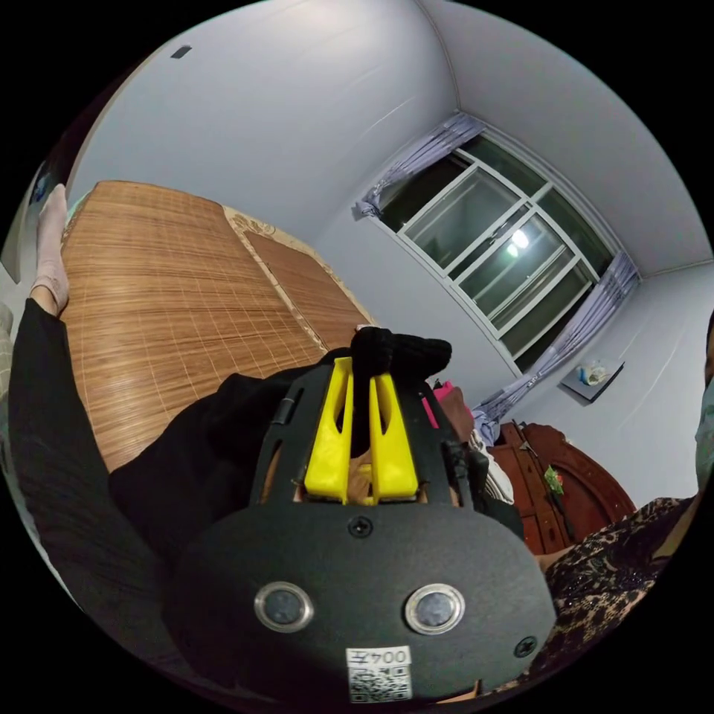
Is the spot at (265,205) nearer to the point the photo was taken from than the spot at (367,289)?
Yes
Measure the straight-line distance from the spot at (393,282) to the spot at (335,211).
1.45 meters
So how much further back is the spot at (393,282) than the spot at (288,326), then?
1.75 meters
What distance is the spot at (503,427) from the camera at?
1.90 meters
